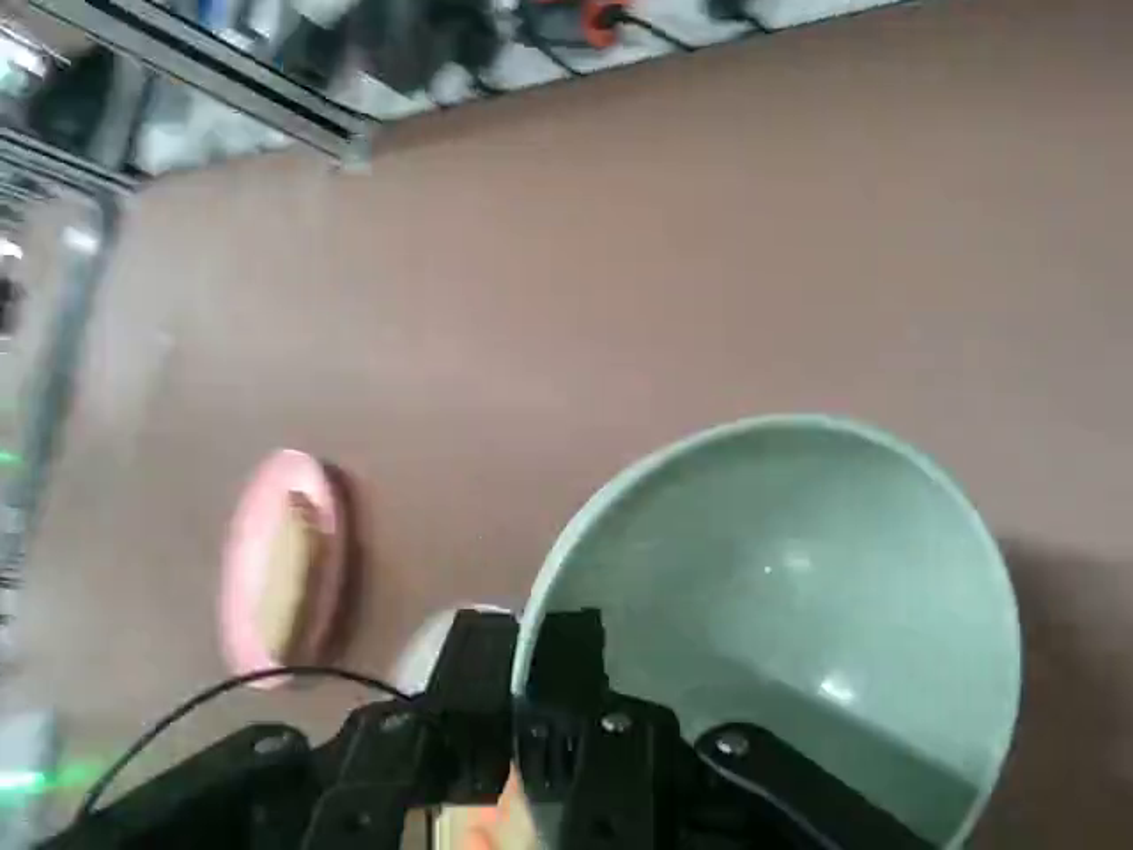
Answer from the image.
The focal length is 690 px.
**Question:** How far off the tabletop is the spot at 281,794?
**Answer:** 22.3 cm

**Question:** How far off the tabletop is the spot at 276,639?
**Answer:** 3.8 cm

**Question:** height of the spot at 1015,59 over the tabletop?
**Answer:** 0.0 cm

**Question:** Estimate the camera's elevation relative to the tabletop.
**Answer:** 27.3 cm

